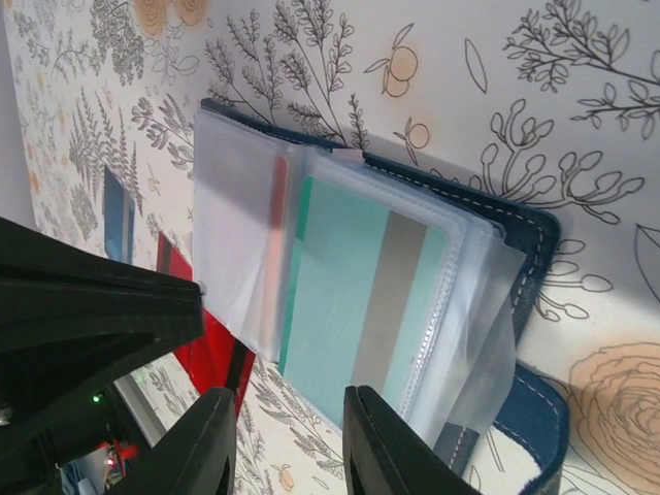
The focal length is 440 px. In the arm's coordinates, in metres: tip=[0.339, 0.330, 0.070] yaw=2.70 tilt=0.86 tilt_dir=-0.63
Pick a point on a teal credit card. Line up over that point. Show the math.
Teal credit card: pixel (367, 263)
Going straight down, the gripper lands at: (424, 338)
Error right in the image ≈ -0.020 m
Error up in the image ≈ 0.017 m
Image right, in the arm's axes = (cos(yaw), sin(yaw)) = (cos(2.70), sin(2.70)) = (-0.904, 0.427)
Image up, in the arm's axes = (-sin(yaw), cos(yaw)) = (-0.427, -0.904)
Move = error right * image right + error up * image up = -0.020 * (-0.904, 0.427) + 0.017 * (-0.427, -0.904) = (0.011, -0.024) m
Goal = tip + move = (0.339, 0.330) + (0.011, -0.024) = (0.350, 0.306) m
Length of the move = sqrt(0.011^2 + (-0.024)^2) = 0.026 m
Lined up already (within 0.02 m)? 0.026 >= 0.02, so no
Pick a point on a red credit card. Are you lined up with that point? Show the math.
Red credit card: pixel (216, 360)
Going straight down, the gripper lands at: (424, 338)
Error right in the image ≈ -0.143 m
Error up in the image ≈ -0.076 m
Image right, in the arm's axes = (cos(yaw), sin(yaw)) = (cos(2.70), sin(2.70)) = (-0.904, 0.427)
Image up, in the arm's axes = (-sin(yaw), cos(yaw)) = (-0.427, -0.904)
Move = error right * image right + error up * image up = -0.143 * (-0.904, 0.427) + (-0.076) * (-0.427, -0.904) = (0.162, 0.008) m
Goal = tip + move = (0.339, 0.330) + (0.162, 0.008) = (0.501, 0.338) m
Length of the move = sqrt(0.162^2 + 0.008^2) = 0.162 m
Lined up (within 0.02 m)? 0.162 >= 0.02, so no
